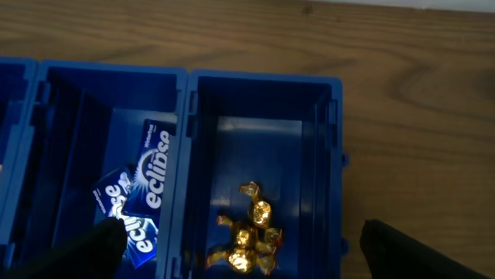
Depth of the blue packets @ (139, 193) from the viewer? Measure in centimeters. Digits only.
18.6
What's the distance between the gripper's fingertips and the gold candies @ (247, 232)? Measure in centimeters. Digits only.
11.2
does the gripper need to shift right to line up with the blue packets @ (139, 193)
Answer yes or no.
no
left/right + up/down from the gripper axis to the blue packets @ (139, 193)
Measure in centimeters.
left 8.0; down 4.7
